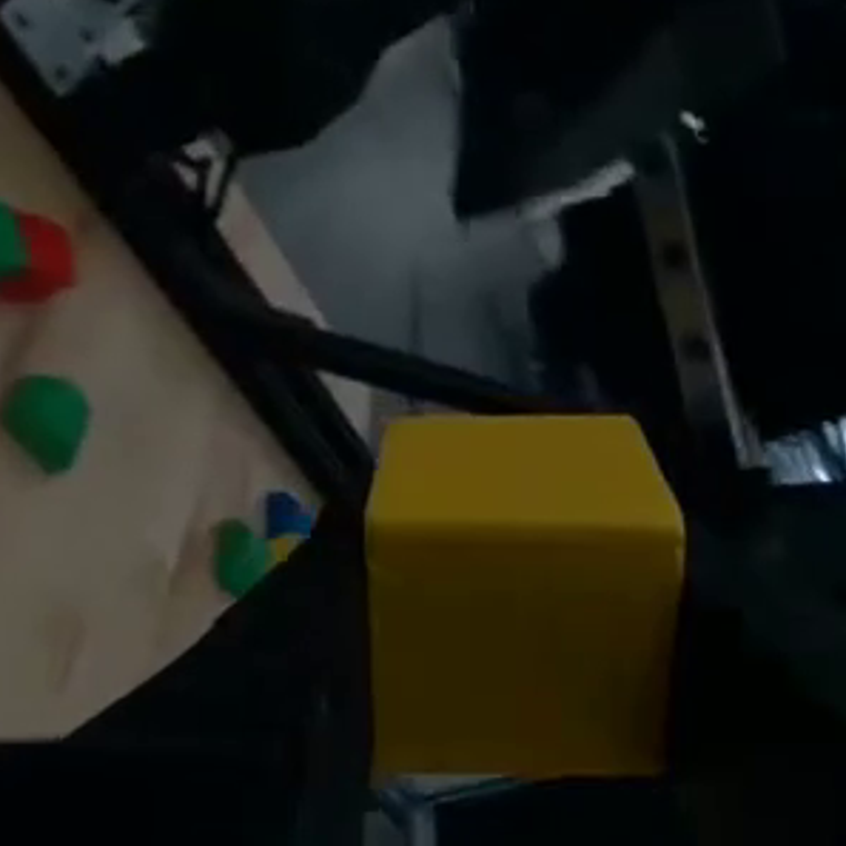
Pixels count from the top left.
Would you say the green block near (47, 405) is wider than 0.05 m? No.
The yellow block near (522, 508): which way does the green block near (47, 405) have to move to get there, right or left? right
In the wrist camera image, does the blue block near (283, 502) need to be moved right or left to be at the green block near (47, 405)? left
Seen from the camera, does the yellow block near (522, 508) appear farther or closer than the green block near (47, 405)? closer
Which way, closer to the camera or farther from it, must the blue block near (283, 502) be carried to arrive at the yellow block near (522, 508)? closer
